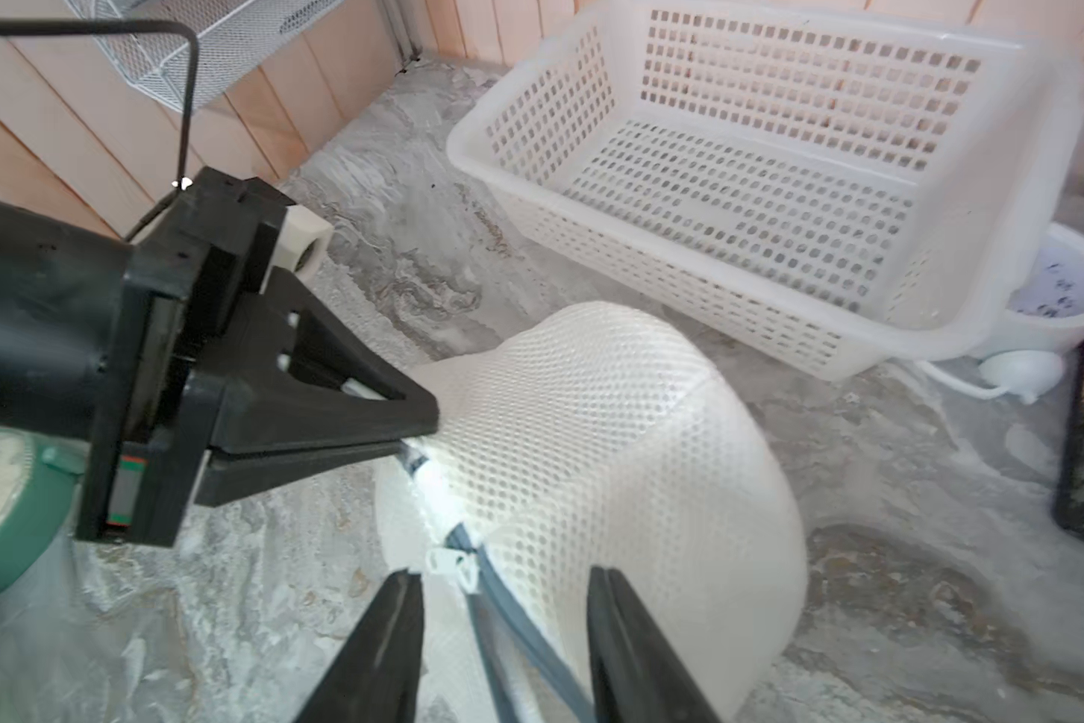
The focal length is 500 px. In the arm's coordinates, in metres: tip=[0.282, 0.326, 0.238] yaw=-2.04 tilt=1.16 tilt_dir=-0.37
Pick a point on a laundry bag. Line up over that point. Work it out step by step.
Laundry bag: at (614, 425)
Spot straight below the gripper: (602, 695)
Error right in the picture: about 0.023 m
Error up in the picture: about 0.065 m
Picture right, in the arm's axes = (cos(yaw), sin(yaw)) = (cos(-2.04), sin(-2.04)) = (-0.452, -0.892)
Picture up, in the arm's axes = (-sin(yaw), cos(yaw)) = (0.892, -0.452)
Move = error right * picture right + error up * picture up = 0.023 * (-0.452, -0.892) + 0.065 * (0.892, -0.452) = (0.048, -0.050) m
New position = tip + move = (0.282, 0.326) + (0.048, -0.050) = (0.330, 0.276) m
Length of the move = sqrt(0.048^2 + (-0.050)^2) = 0.069 m
Lined up before the move (within 0.02 m)? 0.069 >= 0.02, so no
